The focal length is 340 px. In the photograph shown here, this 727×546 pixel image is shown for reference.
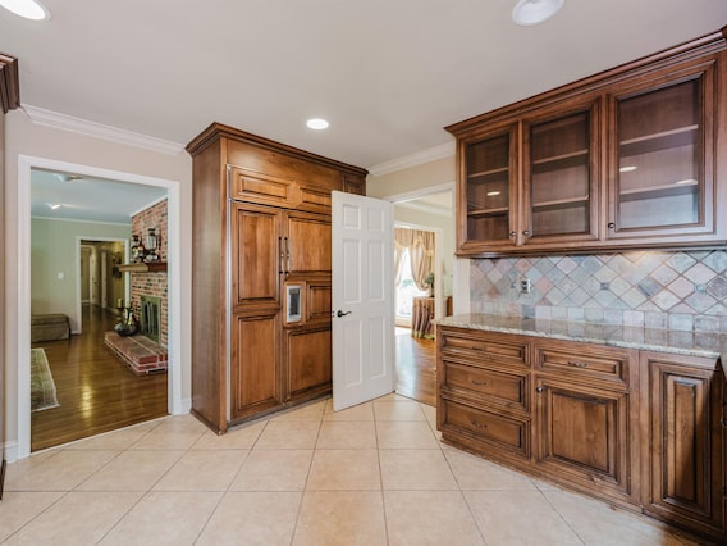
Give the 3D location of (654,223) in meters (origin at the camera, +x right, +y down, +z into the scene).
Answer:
(1.67, -0.28, 1.99)

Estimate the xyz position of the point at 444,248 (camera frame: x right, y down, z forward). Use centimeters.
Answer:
(173, -53, 736)

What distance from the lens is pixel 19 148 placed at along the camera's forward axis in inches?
95.0

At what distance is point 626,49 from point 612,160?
581 millimetres

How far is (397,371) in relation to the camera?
454cm

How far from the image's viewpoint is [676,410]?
1.67 metres

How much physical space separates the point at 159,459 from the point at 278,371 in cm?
107

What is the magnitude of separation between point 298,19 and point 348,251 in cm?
196

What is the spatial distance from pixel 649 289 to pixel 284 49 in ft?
8.59

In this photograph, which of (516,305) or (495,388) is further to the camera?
(516,305)

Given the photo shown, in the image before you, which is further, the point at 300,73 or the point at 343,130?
the point at 343,130

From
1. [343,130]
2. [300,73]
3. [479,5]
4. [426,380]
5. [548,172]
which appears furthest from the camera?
[426,380]

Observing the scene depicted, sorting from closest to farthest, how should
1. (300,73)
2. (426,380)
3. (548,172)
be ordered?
(300,73)
(548,172)
(426,380)

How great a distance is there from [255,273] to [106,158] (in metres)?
1.50

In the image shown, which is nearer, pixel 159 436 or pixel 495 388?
pixel 495 388

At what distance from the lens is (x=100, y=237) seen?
7675 mm

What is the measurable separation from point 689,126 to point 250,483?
128 inches

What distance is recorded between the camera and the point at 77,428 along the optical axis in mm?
2827

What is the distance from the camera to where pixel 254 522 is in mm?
1780

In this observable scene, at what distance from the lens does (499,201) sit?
261 centimetres

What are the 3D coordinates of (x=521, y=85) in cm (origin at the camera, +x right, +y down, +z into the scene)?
(101, -120, 221)

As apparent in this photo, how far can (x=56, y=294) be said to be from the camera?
717 centimetres

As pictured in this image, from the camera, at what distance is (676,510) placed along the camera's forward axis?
1.68 meters
